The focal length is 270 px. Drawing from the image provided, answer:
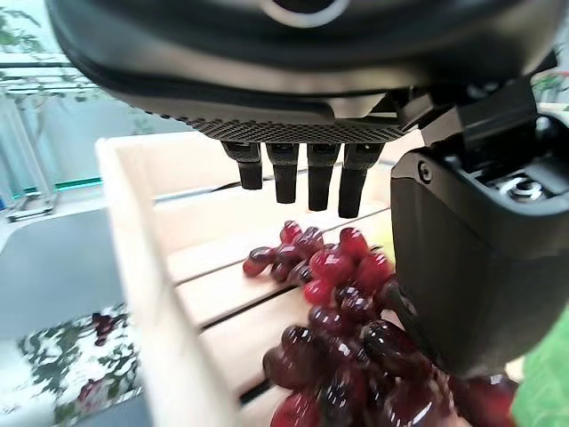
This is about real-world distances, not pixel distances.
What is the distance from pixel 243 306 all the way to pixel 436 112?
176mm

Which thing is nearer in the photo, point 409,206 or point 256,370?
point 409,206

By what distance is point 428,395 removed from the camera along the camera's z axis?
101 mm

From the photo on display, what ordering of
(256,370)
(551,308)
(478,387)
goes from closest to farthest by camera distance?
(551,308) < (478,387) < (256,370)

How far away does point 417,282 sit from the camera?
3.32 inches

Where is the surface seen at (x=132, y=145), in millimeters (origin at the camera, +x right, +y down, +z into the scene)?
(-144, -66, 233)

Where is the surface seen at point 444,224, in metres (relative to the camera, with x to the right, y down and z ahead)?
(0.036, 0.000, 0.067)

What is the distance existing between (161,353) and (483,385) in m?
0.120

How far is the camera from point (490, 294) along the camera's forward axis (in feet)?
0.206

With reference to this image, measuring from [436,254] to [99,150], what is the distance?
10.02 inches

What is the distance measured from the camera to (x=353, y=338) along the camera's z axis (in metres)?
0.126

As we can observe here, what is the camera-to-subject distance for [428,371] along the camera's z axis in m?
0.103

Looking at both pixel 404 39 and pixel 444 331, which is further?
pixel 444 331

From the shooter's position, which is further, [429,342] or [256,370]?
[256,370]

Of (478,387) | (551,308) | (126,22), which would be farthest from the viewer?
(478,387)

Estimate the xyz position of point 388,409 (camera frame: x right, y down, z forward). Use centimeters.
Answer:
(3.3, 6.9, 10.0)

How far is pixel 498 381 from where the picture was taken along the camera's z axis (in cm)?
10.3

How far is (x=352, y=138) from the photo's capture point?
0.270ft

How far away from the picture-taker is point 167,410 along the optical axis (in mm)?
84

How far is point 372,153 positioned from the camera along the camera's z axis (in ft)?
0.373

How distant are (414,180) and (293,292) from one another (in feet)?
0.465

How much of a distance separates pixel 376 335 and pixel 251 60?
0.112 m

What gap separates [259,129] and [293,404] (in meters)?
0.101
